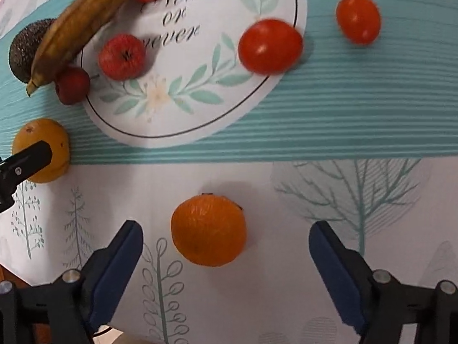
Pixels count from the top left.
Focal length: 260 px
The distance between the camera and the small orange at (207, 224) comes out to 12.1 cm.
The physical width of the small orange at (207, 224) comes out to 3.9 cm.
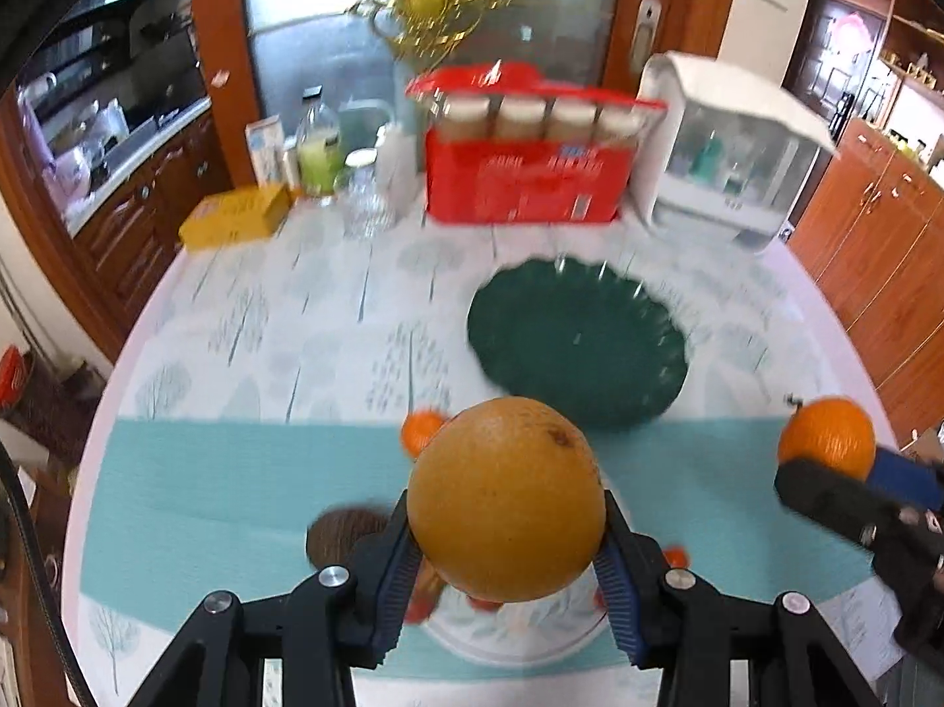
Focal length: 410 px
The distance between the camera and the green plate comes out to 43.9 cm.
The physical width of the large yellow-orange fruit at (504, 491) comes out to 4.6 cm.
